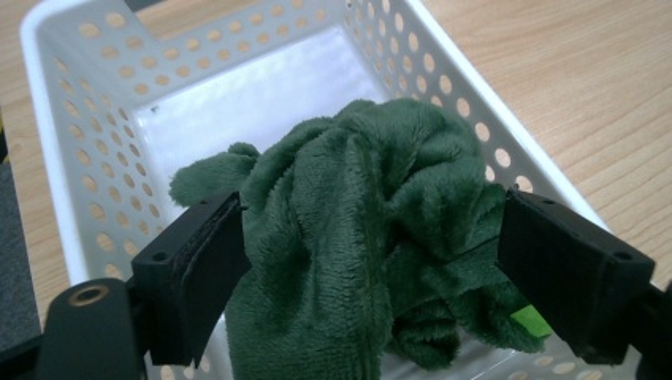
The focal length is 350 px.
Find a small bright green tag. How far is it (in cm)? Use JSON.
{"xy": [530, 322], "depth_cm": 12.8}
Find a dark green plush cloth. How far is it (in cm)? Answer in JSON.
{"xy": [357, 182], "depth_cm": 10.7}
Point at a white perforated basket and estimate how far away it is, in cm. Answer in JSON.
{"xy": [78, 125], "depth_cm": 15.7}
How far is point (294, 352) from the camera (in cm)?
9.6
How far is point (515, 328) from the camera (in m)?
0.13
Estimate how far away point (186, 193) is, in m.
0.16
